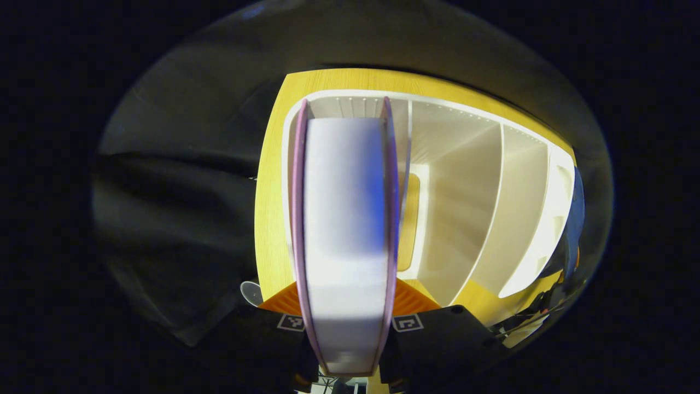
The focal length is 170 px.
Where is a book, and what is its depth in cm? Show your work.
Pixel: (344, 230)
Edge pixels: (291, 233), (398, 239)
Size in pixels = sqrt((398 - 291)**2 + (239 - 233)**2) = 107 px
True size ~ 4.2 cm
Depth = focal length * true size / size in pixels = 170 * 4.2 / 107 = 6.7 cm
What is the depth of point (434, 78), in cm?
22.9
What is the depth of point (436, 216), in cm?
24.2
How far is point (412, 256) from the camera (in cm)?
27.5
